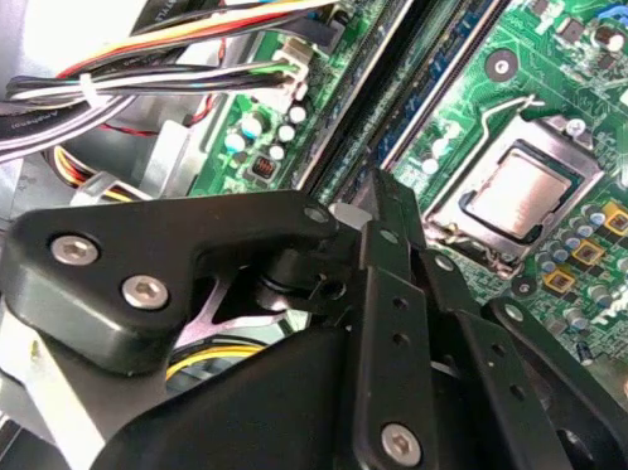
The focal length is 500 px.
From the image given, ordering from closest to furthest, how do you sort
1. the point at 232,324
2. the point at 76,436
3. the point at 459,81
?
the point at 76,436 < the point at 232,324 < the point at 459,81

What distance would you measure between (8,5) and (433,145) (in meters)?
0.175

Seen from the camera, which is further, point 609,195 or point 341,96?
point 609,195

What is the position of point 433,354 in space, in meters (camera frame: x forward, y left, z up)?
(0.105, -0.025, -0.025)

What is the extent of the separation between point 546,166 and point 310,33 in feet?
0.356

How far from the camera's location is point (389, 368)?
0.251 ft

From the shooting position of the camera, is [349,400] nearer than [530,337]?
Yes

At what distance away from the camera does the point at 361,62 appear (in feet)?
0.574

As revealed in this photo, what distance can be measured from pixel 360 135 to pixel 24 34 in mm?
142

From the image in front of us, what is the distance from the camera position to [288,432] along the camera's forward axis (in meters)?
0.068

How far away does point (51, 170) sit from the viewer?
0.200 m

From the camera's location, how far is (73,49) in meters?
0.209

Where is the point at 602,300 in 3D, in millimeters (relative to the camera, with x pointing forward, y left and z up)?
(220, -133, -30)

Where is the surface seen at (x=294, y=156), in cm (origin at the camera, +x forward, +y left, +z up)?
(19.8, 0.7, 3.1)

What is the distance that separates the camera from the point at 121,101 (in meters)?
0.154

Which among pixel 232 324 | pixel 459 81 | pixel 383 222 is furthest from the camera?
pixel 459 81

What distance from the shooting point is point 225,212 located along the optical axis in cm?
10.4

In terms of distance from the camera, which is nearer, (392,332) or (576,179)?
(392,332)

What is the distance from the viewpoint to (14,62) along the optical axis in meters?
0.215

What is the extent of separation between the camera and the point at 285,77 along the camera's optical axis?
166 mm

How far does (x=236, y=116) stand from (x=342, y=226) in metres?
0.090

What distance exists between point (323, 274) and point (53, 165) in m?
0.123

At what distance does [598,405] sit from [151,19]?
0.466 ft
